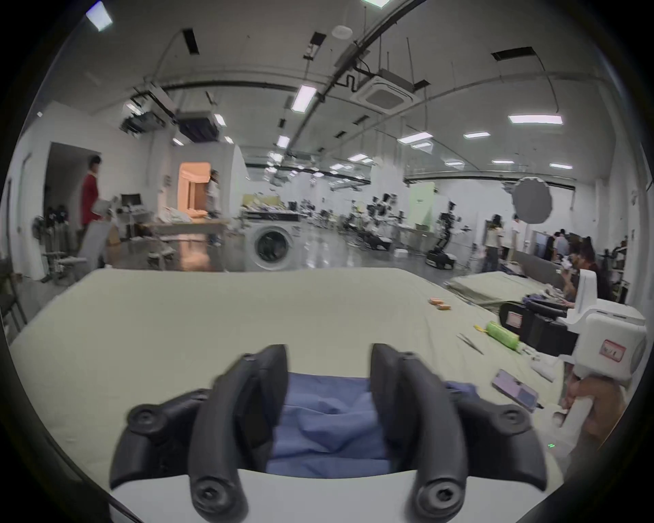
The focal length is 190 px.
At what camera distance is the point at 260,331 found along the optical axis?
49.3 cm

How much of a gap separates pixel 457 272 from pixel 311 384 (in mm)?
4519

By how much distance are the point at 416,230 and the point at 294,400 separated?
540.8 cm

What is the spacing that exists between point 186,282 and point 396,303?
35.89 inches

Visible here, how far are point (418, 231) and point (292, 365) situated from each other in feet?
17.529

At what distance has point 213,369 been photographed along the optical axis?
32.8 centimetres

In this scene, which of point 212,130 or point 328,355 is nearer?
point 328,355

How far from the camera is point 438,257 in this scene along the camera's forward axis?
3.747 meters

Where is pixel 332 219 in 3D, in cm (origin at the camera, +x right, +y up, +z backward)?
(20.4, 179.9, -803.3)

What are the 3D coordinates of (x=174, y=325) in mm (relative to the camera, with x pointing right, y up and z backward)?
(-447, -184, -428)

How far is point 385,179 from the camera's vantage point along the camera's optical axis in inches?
267.03

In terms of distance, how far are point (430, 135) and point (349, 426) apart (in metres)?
5.968

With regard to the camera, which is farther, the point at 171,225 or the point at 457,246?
the point at 457,246

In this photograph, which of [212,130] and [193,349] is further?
[212,130]

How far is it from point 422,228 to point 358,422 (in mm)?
5439

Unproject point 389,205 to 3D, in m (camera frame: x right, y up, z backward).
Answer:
(1.672, 1.532, -4.894)

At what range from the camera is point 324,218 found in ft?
26.306

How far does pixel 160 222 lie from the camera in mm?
1451

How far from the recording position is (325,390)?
0.331 meters

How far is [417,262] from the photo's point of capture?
13.989 feet

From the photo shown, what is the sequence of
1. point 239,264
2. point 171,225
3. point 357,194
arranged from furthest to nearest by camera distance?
point 357,194 > point 239,264 > point 171,225

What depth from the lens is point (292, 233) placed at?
203.7 centimetres

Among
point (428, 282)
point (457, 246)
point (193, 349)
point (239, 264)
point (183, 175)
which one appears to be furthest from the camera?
point (183, 175)
